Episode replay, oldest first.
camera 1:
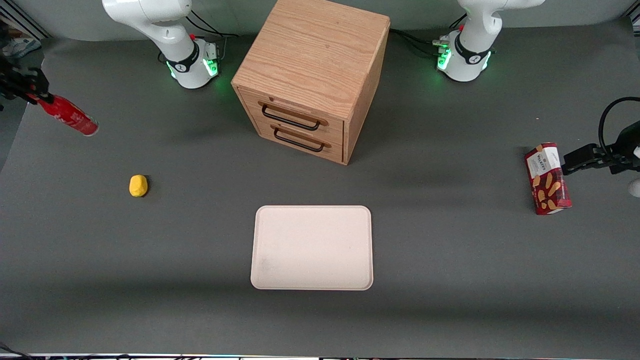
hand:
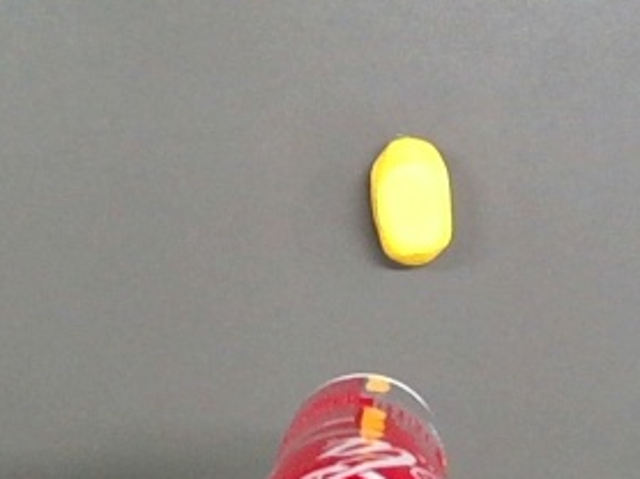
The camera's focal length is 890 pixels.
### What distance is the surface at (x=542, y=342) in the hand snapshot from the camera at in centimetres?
61.2 cm.

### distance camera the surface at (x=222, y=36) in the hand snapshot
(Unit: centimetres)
59.6 cm.

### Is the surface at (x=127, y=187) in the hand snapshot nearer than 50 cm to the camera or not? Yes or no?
No.

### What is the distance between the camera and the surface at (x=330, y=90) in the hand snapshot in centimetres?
59.8 cm.

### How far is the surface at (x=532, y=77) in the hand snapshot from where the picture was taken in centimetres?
59.5 cm.

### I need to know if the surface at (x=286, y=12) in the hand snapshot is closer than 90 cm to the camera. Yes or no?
Yes.

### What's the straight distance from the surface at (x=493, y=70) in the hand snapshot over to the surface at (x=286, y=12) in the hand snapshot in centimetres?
14.0 cm.

